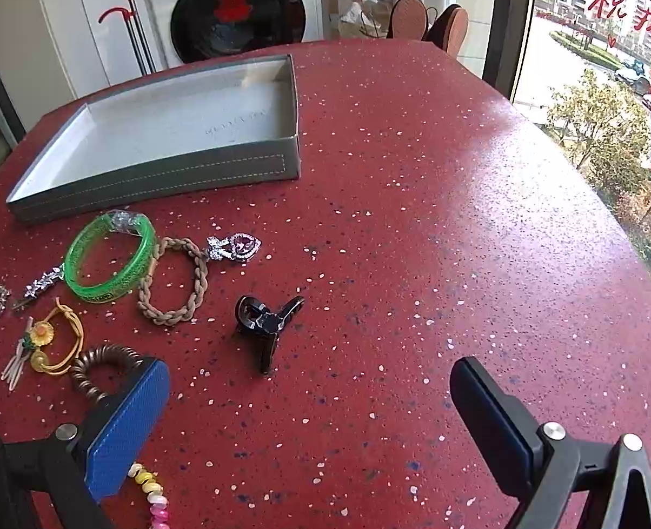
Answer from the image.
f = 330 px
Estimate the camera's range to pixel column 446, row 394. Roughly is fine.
~14 centimeters
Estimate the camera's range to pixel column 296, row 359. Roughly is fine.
~16 centimeters
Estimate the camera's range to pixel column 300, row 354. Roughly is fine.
~16 centimeters
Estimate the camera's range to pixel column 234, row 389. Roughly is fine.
~15 centimeters
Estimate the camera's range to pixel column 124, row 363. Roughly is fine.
~15 centimeters
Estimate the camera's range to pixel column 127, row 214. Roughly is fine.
~20 centimeters
